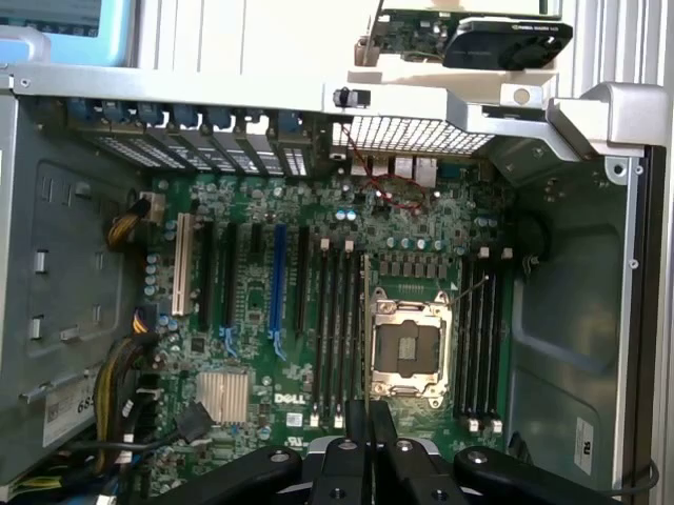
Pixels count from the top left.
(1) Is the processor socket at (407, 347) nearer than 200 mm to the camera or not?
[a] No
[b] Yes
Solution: a
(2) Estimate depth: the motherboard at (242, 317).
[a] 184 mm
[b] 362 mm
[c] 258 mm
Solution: b
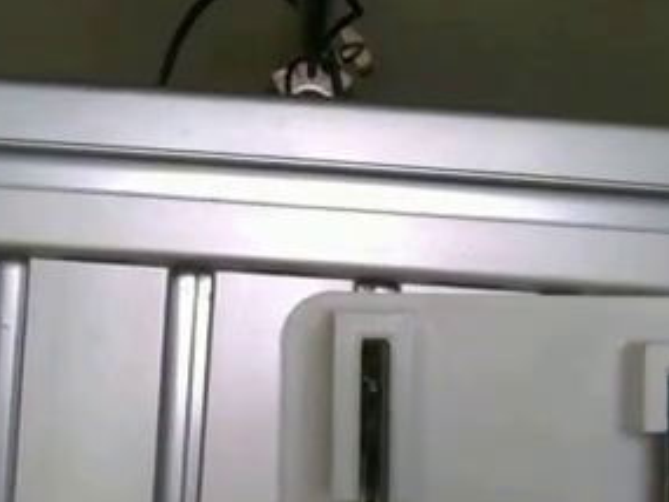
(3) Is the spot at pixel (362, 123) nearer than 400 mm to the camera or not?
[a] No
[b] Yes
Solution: b
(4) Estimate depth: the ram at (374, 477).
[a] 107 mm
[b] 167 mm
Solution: b
